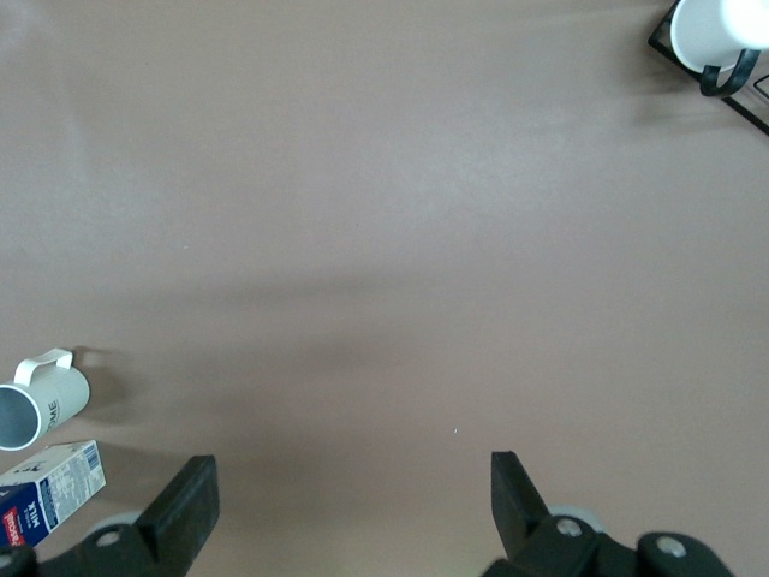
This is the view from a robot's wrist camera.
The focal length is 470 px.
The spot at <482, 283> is 0.0 inches above the table.
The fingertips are 17.6 inches off the table.
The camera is 23.6 inches above the table.
